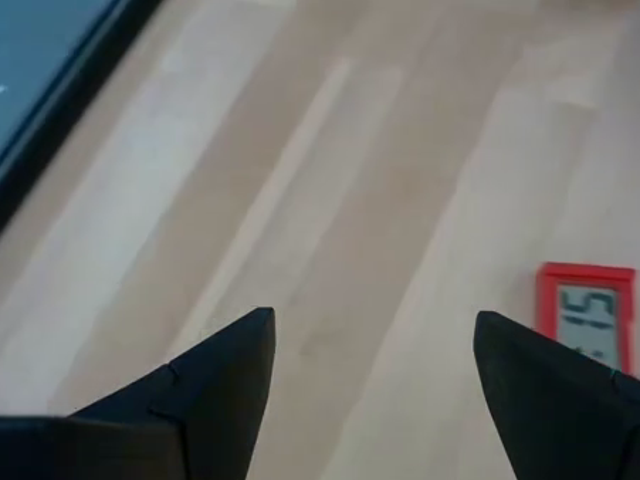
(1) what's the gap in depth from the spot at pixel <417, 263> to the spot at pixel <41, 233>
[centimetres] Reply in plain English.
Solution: by 6.3 centimeters
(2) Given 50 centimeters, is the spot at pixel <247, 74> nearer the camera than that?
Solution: Yes.
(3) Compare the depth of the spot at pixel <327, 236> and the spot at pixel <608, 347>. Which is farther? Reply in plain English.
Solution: Farther: the spot at pixel <327, 236>
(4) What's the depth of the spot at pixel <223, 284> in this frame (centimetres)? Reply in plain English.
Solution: Roughly 23.6 centimeters.
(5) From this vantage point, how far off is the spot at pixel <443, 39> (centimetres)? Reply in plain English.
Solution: Looks like 25.9 centimeters.
